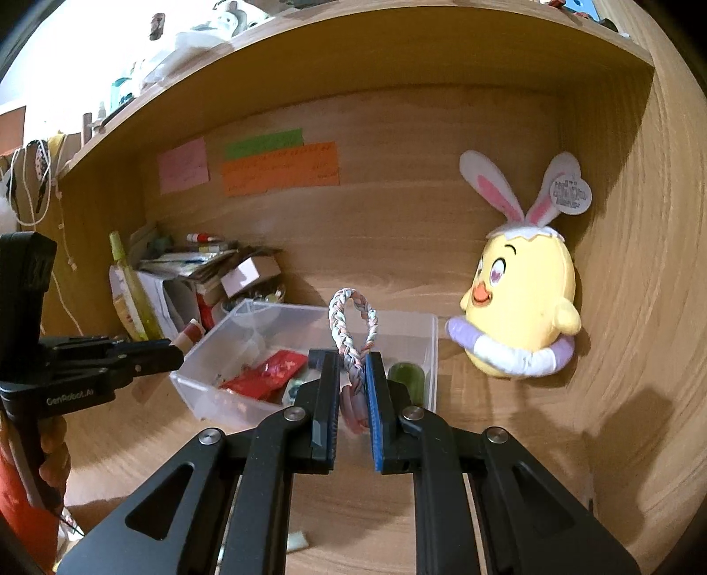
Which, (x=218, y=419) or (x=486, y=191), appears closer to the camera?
(x=218, y=419)

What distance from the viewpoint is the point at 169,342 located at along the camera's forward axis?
0.589ft

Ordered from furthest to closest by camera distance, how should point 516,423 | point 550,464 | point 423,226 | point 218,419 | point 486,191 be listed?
point 423,226, point 486,191, point 218,419, point 516,423, point 550,464

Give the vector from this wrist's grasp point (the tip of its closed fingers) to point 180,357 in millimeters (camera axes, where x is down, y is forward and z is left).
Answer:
(10, 41, 125)

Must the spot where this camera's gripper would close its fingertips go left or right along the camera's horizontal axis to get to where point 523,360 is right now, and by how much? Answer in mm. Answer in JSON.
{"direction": "right", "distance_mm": 161}

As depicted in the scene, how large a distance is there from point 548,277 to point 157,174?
0.67 m

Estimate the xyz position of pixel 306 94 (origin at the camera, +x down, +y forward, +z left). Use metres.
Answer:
(-0.268, 0.293, 0.056)

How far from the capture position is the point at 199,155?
39.3 centimetres

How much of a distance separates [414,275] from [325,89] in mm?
297

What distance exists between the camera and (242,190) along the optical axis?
1.336 feet

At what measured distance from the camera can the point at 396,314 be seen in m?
0.31

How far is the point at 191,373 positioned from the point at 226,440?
0.797 ft

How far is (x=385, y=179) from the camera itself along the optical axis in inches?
13.73

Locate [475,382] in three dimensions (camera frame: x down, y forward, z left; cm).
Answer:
(10.7, 29.4, -15.3)

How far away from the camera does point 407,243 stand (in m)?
0.38

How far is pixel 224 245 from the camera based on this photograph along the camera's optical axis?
1.394 ft

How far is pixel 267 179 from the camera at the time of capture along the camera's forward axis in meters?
0.39

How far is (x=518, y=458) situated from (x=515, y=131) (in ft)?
1.23

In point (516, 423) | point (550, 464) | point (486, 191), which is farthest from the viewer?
point (486, 191)

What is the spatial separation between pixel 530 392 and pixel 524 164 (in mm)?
291

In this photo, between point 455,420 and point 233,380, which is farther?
point 233,380

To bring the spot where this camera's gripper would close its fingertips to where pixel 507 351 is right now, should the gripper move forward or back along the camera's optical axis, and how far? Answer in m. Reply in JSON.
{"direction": "forward", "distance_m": 0.092}

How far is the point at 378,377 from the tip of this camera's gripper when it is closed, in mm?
36

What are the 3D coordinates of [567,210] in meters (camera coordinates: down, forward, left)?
(-0.089, 0.213, -0.235)

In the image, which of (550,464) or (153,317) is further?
(153,317)

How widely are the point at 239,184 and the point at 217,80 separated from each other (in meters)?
0.21

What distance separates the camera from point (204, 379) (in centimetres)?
27.8
